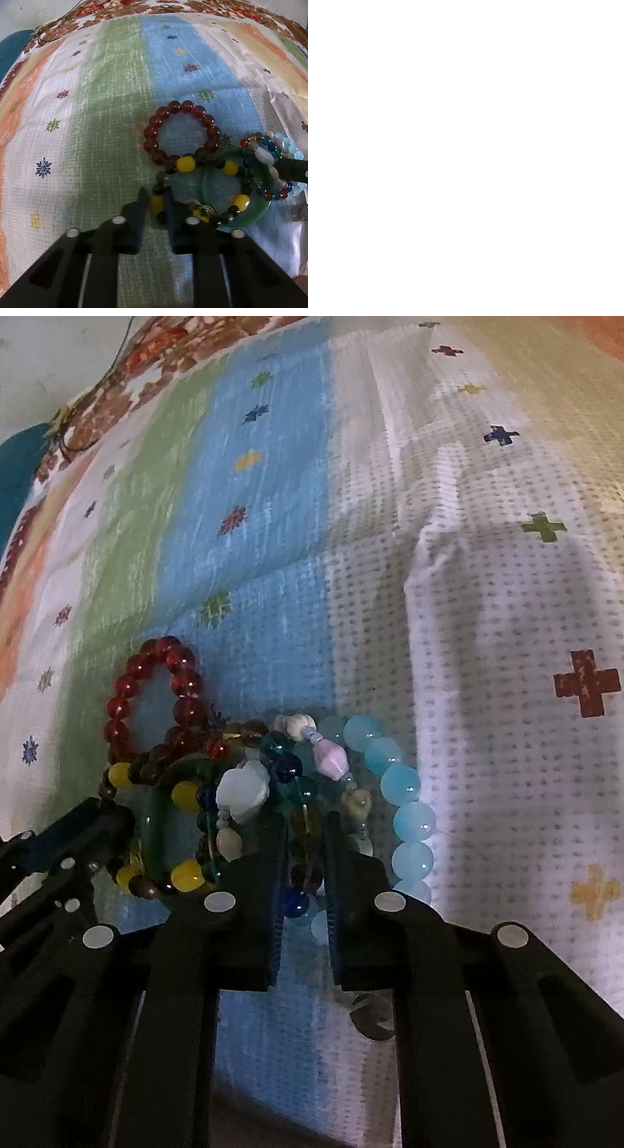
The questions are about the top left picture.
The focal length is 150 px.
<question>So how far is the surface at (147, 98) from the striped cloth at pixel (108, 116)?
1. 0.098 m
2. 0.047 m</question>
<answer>2.</answer>
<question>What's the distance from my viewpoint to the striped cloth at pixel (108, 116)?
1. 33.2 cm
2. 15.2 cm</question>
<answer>2.</answer>
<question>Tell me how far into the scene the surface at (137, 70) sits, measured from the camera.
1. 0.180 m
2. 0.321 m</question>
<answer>1.</answer>
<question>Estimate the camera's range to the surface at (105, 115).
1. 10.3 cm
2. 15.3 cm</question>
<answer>2.</answer>
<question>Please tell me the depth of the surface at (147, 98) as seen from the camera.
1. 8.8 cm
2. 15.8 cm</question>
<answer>2.</answer>
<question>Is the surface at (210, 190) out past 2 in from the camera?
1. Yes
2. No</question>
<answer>1.</answer>
